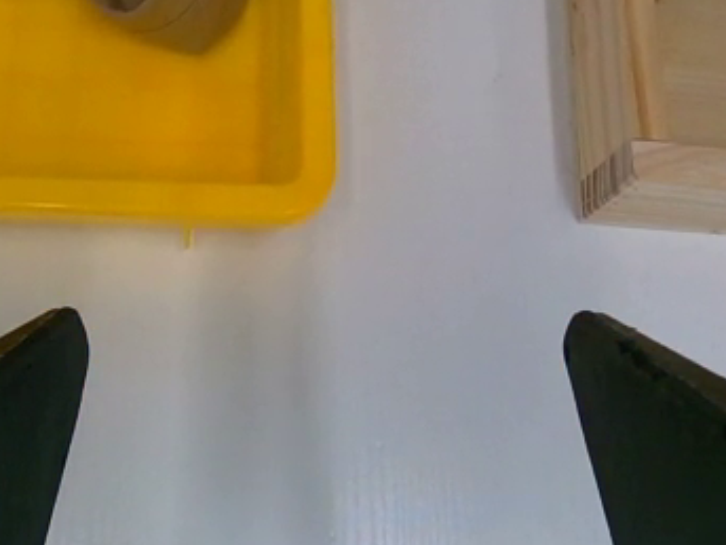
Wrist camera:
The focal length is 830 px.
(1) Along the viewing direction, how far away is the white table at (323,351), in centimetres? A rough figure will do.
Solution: I'd say 32 centimetres.
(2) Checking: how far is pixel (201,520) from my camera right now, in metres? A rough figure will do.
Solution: Roughly 0.29 metres.
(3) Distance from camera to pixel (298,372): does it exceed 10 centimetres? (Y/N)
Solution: Y
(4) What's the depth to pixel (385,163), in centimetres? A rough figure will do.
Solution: Pixel (385,163) sits about 34 centimetres away.
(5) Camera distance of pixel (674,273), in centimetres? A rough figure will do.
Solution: The depth is 35 centimetres.
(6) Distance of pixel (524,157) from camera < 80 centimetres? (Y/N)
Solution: Y
